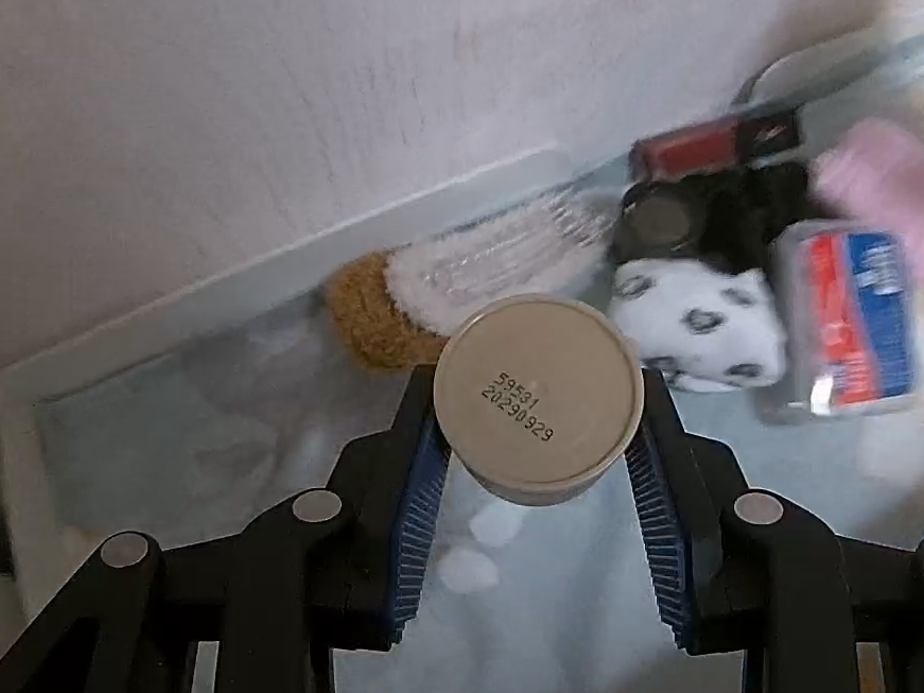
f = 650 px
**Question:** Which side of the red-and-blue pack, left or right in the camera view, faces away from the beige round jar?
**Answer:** right

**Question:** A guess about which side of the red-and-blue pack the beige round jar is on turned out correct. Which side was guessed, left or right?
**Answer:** left

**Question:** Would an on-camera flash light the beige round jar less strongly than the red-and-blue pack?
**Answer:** no

